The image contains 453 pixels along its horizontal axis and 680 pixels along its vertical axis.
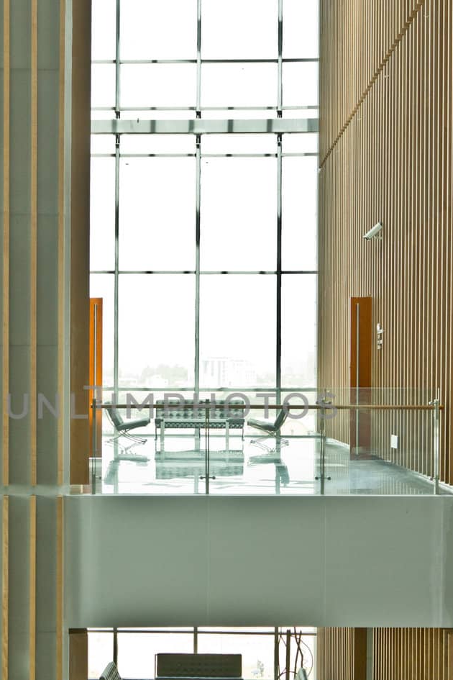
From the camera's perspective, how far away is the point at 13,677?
7375 mm

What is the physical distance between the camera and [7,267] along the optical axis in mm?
7636

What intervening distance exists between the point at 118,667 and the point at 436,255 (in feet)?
37.5

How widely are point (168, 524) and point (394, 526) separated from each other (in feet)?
6.35

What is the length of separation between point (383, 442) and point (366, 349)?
3.97m

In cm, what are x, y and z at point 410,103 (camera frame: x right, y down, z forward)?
(192, -247, 981)

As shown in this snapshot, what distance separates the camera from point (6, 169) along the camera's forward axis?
25.1ft

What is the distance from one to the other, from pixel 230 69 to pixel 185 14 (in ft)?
4.28

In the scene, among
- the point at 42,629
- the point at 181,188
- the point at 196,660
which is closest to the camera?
the point at 42,629

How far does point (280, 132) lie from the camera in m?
17.0

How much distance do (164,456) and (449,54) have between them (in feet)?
14.3

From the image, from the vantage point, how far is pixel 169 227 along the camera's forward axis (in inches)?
668

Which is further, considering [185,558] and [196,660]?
[196,660]

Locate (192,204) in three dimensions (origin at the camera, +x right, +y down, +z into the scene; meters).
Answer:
(-0.65, -2.51, 17.02)

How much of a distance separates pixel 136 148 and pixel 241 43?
9.05 feet

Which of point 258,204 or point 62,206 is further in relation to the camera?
point 258,204

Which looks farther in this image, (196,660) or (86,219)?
(196,660)

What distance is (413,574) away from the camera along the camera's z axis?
7686mm

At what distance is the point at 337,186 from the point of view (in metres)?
15.0

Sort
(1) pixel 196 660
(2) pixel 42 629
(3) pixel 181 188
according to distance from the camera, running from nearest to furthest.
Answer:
(2) pixel 42 629
(1) pixel 196 660
(3) pixel 181 188

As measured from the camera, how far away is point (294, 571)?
7.66 m

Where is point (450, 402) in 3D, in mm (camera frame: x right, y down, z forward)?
(1919, 544, 7855)

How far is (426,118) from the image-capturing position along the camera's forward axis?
358 inches
